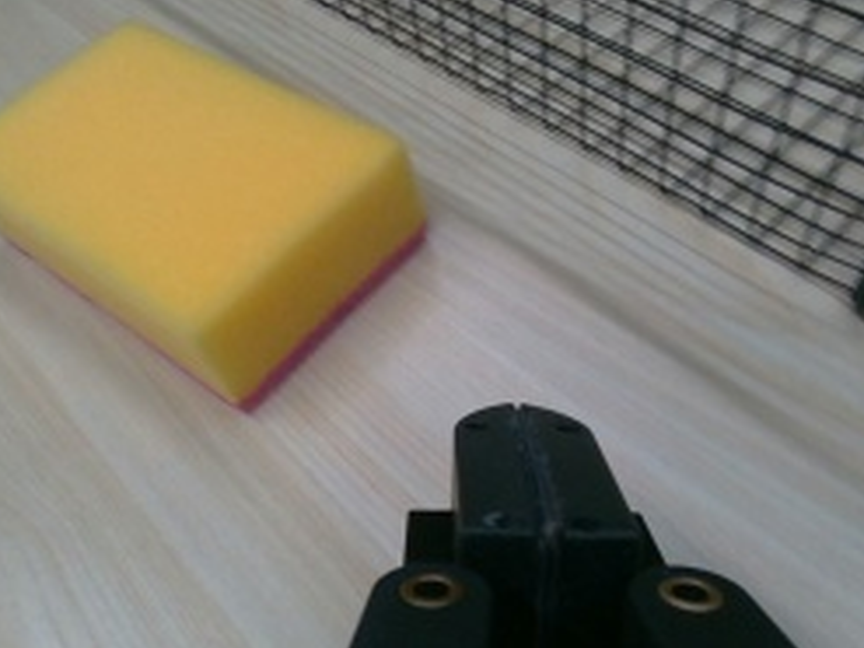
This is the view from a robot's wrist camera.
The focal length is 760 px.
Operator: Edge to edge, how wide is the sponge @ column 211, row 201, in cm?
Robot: 7.0
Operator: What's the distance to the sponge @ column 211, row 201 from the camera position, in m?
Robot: 0.174
